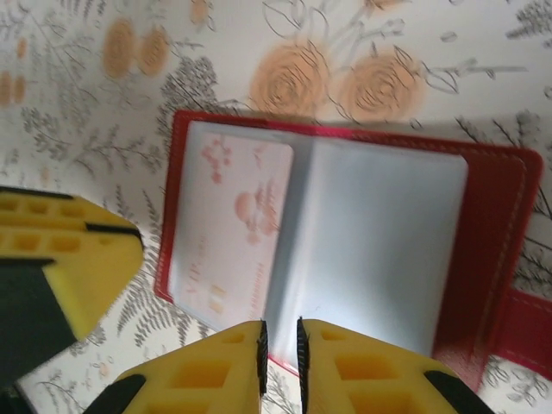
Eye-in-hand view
(1) What is the real-world size of the pale pinkish credit card at its longest? I need it in inches. Round it. Tell me briefly.
Solution: 3 inches end to end.
(2) Work out how far the red cover at [504, 172] is from the camera's viewpoint. I need it in inches. Round it. Tell me briefly.
Solution: Around 4 inches.
(3) Tell me how far into the scene the pale pinkish credit card sits, measured from the camera. I need it in inches. Round it. Tell me briefly.
Solution: Maybe 6 inches.
(4) I need the actual distance from the red cover at [504, 172] to the pale pinkish credit card at [236, 177], not the on-screen one. I need it in inches. Round it. Tell me briefly.
Solution: Approximately 4 inches.
